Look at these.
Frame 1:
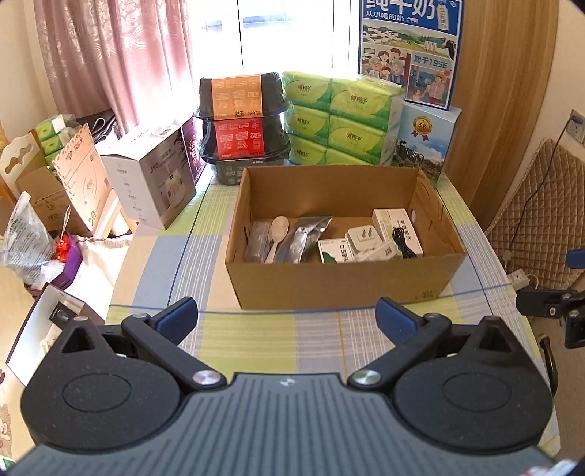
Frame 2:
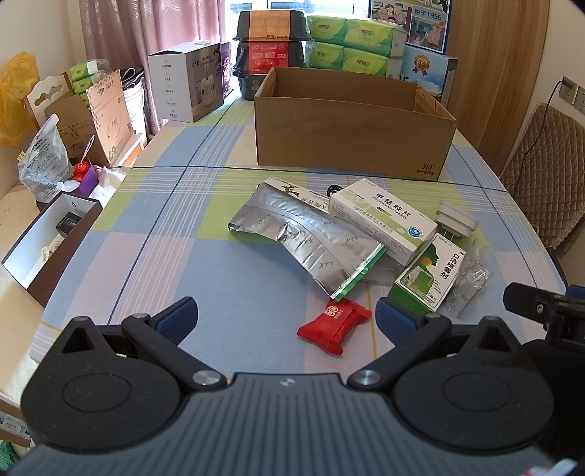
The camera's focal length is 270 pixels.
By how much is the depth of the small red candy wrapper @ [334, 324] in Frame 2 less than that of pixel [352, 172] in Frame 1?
23.7 cm
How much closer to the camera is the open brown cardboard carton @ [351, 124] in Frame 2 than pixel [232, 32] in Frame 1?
83.1 cm
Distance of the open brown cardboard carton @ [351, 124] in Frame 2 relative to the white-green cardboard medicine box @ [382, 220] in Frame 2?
17.9 cm
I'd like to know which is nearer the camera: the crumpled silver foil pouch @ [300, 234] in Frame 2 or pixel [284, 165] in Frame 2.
the crumpled silver foil pouch @ [300, 234] in Frame 2
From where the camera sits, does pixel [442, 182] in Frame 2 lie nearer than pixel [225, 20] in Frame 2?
yes
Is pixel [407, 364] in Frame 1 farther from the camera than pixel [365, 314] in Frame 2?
no
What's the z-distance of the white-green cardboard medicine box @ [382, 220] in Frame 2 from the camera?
29.5 cm
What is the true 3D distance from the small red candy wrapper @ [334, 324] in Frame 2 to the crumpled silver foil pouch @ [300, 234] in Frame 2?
9.7 cm
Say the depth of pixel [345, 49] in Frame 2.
57.5 cm
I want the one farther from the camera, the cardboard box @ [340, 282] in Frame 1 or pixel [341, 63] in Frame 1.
pixel [341, 63] in Frame 1
